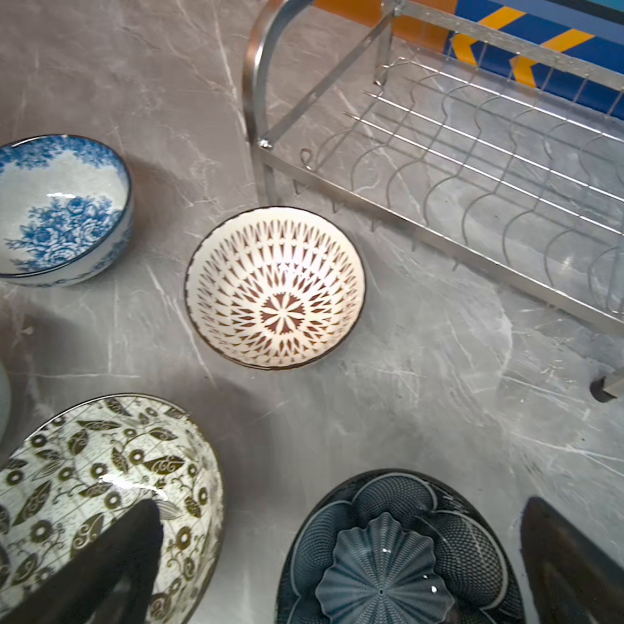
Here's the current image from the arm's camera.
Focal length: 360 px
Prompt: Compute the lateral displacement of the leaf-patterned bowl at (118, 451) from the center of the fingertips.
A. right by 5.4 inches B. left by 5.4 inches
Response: B.

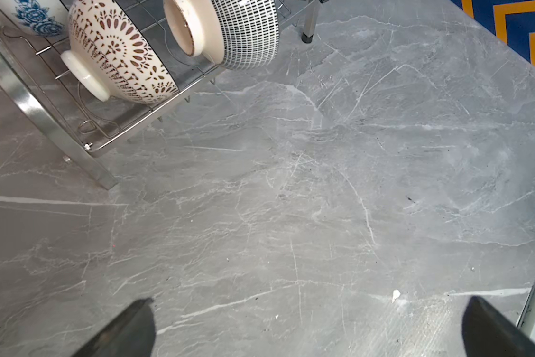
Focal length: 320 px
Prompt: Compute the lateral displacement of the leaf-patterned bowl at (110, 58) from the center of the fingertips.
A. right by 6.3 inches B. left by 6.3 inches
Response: B.

